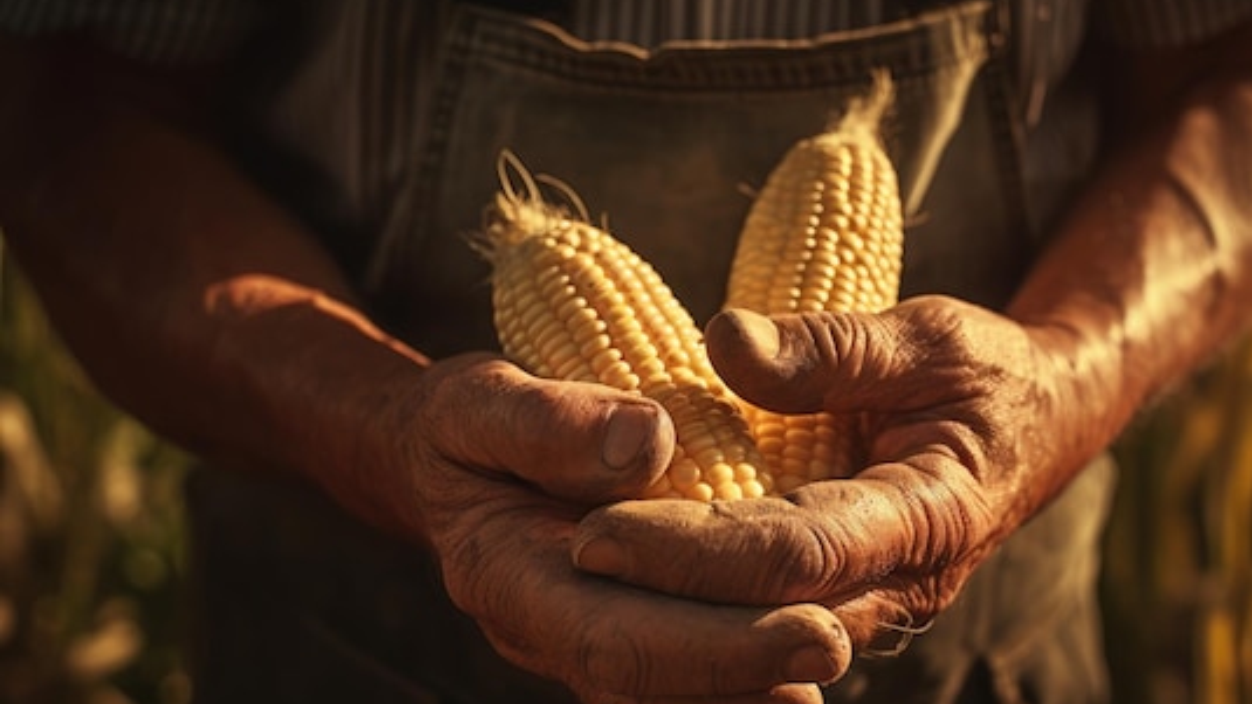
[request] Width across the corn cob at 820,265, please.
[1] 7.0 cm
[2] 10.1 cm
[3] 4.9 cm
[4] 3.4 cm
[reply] [3] 4.9 cm
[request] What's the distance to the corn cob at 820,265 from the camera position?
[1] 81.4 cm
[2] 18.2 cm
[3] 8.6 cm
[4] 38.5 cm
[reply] [1] 81.4 cm
